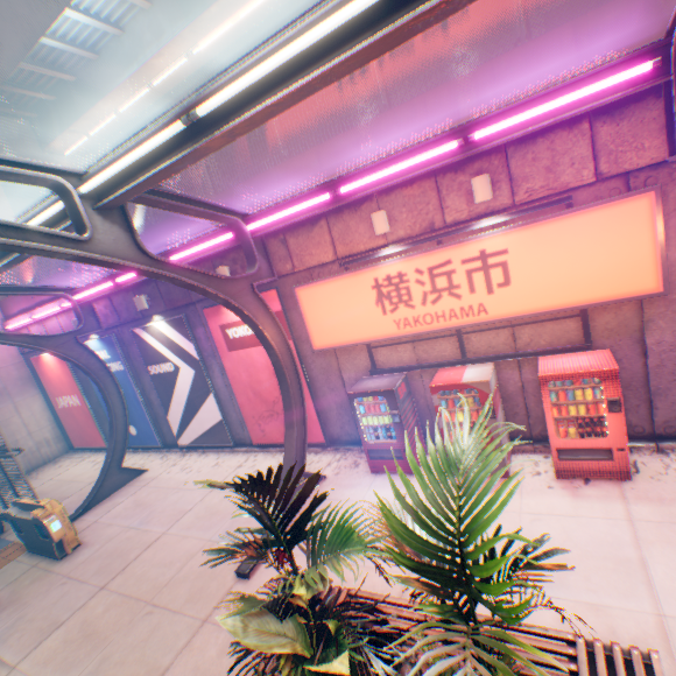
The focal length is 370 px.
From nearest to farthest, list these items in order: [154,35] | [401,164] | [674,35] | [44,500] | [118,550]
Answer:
[674,35]
[401,164]
[118,550]
[44,500]
[154,35]

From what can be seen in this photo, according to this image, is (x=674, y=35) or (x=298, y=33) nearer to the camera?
(x=298, y=33)

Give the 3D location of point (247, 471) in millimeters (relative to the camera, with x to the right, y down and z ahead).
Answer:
(-2513, 3753, 10327)

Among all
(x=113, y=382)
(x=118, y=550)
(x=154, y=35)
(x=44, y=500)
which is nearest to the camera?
(x=118, y=550)

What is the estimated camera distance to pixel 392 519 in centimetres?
275

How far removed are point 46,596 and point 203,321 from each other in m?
7.02

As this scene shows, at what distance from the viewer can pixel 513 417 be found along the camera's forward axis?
25.4ft

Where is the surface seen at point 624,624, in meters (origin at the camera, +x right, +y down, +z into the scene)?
(3.27, 3.28, 4.11)

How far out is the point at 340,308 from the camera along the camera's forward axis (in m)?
8.43

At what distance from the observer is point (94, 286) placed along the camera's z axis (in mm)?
11021

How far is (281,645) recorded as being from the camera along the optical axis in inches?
114

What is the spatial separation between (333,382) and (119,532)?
6495mm

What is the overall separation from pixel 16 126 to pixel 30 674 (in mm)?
22050

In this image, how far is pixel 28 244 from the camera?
449cm

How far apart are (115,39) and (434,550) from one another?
66.3ft

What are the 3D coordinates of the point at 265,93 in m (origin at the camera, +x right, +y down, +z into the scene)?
(-0.72, -2.44, 3.84)

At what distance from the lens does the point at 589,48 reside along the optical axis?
5628mm

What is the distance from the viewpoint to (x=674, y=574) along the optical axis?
4476 millimetres

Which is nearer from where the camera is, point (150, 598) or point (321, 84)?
point (321, 84)

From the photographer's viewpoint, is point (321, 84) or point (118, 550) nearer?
point (321, 84)

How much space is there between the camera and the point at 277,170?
8437 millimetres

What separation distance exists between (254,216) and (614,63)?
20.0 feet

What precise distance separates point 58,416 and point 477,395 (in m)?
18.2
